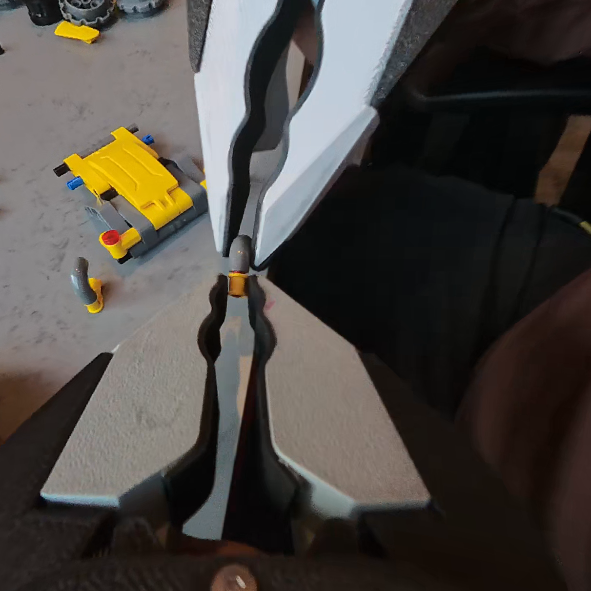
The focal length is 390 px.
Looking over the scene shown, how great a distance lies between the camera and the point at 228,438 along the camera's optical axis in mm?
151

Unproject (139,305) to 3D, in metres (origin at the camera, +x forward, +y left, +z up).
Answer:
(0.179, 0.076, -0.005)

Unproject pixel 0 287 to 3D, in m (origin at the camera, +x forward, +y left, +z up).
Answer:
(0.180, 0.152, 0.004)

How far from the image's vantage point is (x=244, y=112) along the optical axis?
5.37 inches

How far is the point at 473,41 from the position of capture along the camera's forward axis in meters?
0.258

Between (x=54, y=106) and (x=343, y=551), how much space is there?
30.7cm

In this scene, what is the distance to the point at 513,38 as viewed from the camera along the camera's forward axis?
248 mm

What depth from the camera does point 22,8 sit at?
313 millimetres

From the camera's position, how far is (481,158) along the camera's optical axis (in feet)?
2.514

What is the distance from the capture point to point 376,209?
0.321m

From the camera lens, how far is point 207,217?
8.14 inches

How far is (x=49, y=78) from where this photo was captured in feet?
0.873

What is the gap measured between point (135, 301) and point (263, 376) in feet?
0.380

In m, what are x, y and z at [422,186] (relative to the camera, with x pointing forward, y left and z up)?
(0.338, -0.096, 0.085)
